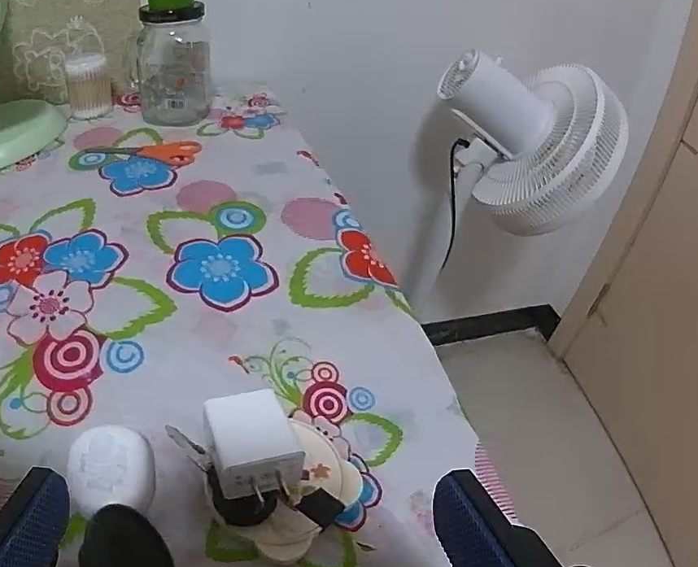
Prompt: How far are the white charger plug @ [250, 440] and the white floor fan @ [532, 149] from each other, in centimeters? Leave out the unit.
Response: 60.7

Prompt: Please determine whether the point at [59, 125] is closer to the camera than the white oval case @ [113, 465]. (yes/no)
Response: No

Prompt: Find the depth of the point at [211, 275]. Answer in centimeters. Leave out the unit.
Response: 35.5

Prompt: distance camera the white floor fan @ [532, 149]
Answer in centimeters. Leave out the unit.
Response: 66.8

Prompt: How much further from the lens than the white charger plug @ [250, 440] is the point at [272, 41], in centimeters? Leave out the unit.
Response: 42.8

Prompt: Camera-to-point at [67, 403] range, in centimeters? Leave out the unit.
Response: 25.5

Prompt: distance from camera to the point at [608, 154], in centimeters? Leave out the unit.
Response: 59.0

